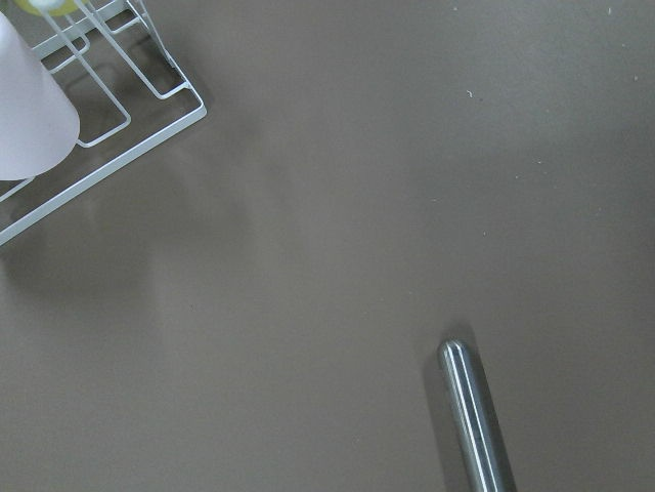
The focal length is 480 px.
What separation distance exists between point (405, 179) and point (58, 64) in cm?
31.3

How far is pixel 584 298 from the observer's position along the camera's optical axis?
38.1 cm

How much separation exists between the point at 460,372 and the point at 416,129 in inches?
7.99

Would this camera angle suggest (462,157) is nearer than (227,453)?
No

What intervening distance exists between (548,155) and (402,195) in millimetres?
132

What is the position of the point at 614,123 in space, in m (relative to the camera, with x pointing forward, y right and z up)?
(0.417, 0.251, 0.110)

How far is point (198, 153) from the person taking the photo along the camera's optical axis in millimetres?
397

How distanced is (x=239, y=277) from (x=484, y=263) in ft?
0.64

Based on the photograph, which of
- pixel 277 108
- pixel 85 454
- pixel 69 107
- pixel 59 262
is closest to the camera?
pixel 69 107

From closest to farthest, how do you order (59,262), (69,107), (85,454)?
(69,107) → (85,454) → (59,262)

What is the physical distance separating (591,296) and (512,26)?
9.90 inches

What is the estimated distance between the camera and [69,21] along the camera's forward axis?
386 mm

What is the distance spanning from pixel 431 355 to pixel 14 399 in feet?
1.02

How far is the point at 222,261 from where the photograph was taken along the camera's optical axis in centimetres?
37.7

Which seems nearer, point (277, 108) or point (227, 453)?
point (227, 453)

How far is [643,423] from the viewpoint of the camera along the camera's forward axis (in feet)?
1.19

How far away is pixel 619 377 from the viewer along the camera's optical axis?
0.37 m

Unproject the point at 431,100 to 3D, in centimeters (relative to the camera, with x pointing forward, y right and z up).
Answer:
(41.5, 9.0, 12.9)

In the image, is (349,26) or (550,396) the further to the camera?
(349,26)

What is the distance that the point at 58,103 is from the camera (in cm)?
29.5

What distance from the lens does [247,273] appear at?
37.6 centimetres

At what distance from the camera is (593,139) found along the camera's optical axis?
0.41 metres

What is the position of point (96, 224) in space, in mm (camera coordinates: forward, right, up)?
(380, -185, 19)
